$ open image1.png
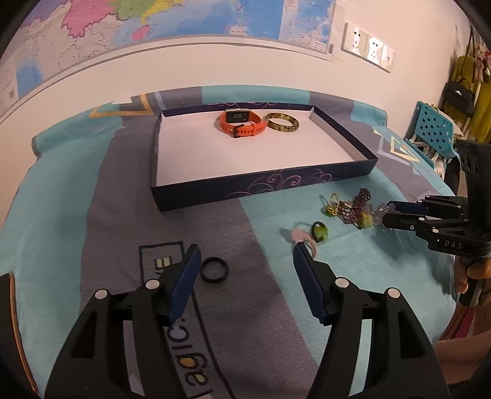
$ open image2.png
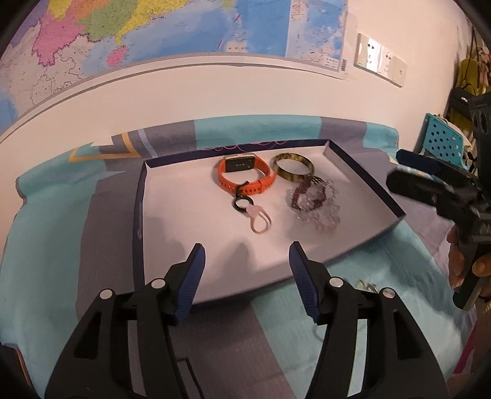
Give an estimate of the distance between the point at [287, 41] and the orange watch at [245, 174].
Close to 9.8 in.
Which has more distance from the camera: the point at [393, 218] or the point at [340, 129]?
The point at [340, 129], it's more distant.
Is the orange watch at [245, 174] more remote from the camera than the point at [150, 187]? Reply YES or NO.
YES.
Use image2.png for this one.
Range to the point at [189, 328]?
4.5 in.
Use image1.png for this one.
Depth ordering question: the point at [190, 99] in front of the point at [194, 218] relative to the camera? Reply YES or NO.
NO.
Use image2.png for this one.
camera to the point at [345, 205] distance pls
It's roughly 8.7 in from the lens.
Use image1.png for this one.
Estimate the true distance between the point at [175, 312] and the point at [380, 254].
Approximately 7.6 in.
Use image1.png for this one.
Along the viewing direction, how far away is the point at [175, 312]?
2.6 in or so.
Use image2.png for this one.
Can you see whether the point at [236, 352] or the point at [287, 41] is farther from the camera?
The point at [287, 41] sits farther back.
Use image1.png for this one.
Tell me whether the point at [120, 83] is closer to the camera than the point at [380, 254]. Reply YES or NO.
NO.
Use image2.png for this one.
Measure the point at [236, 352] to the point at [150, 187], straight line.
Best guess: 7.9 in.
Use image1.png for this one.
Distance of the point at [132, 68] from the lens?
Approximately 9.6 in.
